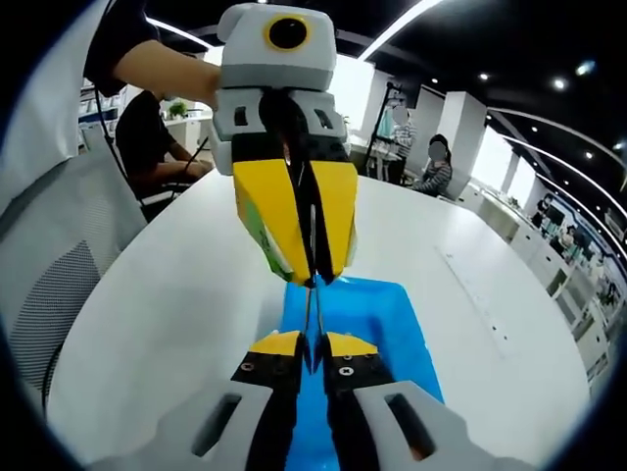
(1) I'd like to know which is nearer the camera: point x=359, y=92 or point x=181, y=392.
Solution: Point x=181, y=392.
(2) How far does point x=366, y=130 sit from point x=360, y=148?
Solution: Approx. 2418 mm.
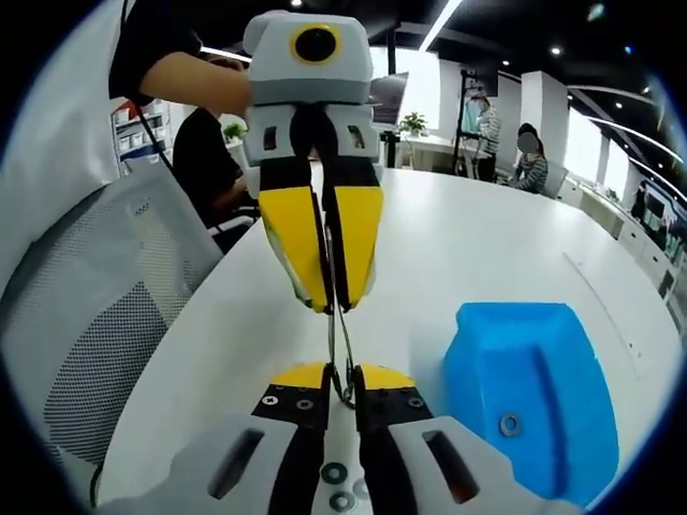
(3) I'd like to know which is nearer the camera: point x=234, y=133 or point x=344, y=127.
Solution: Point x=344, y=127.
(4) How far does point x=471, y=172 sit from point x=483, y=325?
Solution: Approx. 2338 mm.
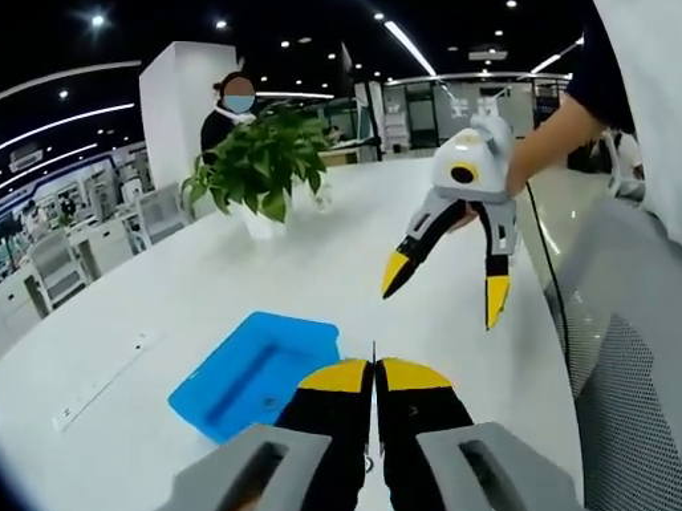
(5) I'd like to know which is nearer the camera: point x=186, y=128 or the container @ x=262, y=372.
Solution: The container @ x=262, y=372.
(6) How far does point x=515, y=80 sit from the container @ x=262, y=372?
Solution: Approx. 6285 mm.
